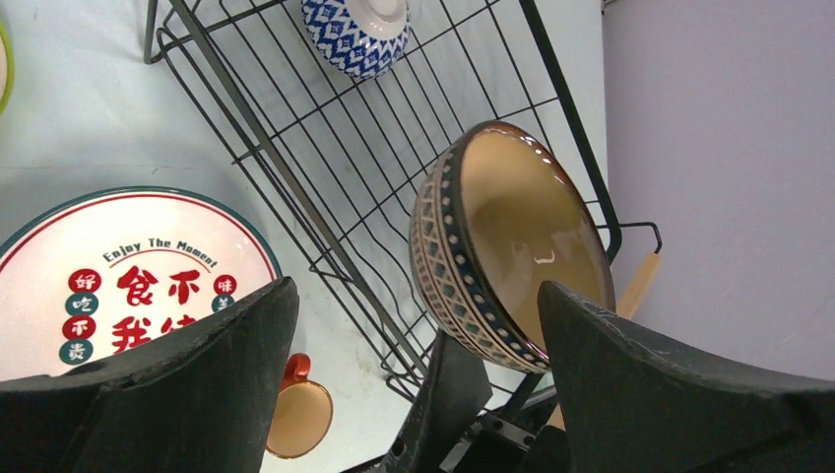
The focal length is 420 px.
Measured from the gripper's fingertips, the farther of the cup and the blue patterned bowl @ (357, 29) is the blue patterned bowl.
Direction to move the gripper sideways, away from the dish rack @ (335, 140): right.
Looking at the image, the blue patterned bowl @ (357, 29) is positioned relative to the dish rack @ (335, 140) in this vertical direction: up.
